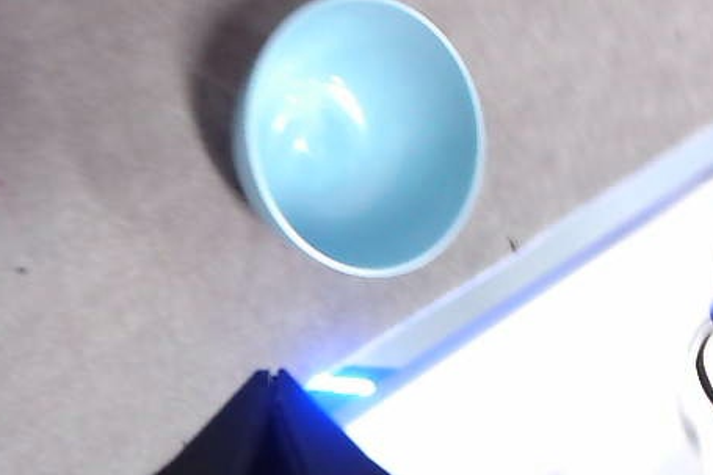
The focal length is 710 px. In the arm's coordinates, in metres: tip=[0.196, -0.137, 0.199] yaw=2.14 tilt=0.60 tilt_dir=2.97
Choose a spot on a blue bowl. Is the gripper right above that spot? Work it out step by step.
Blue bowl: pixel (361, 130)
Going straight down, the gripper lands at: (78, 353)
Error right in the image ~ 0.135 m
Error up in the image ~ 0.106 m
Image right, in the arm's axes = (cos(yaw), sin(yaw)) = (cos(2.14), sin(2.14)) = (-0.539, 0.842)
Image up, in the arm's axes = (-sin(yaw), cos(yaw)) = (-0.842, -0.539)
Move = error right * image right + error up * image up = 0.135 * (-0.539, 0.842) + 0.106 * (-0.842, -0.539) = (-0.162, 0.057) m
Goal = tip + move = (0.196, -0.137) + (-0.162, 0.057) = (0.034, -0.080) m
Distance to move = sqrt((-0.162)**2 + 0.057**2) = 0.172 m
Lined up (within 0.02 m)? 0.172 >= 0.02, so no
